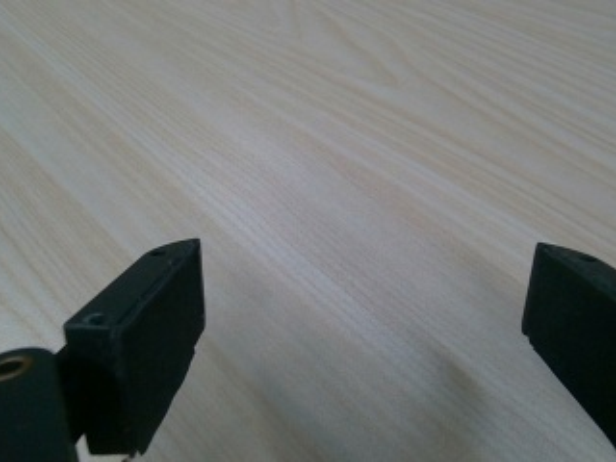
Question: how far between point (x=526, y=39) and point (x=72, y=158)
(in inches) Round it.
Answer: Straight line: 9 in.

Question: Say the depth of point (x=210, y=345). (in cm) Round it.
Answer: It's 12 cm away.

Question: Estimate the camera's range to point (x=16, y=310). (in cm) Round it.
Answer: That's 13 cm.

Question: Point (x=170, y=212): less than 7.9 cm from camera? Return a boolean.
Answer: False

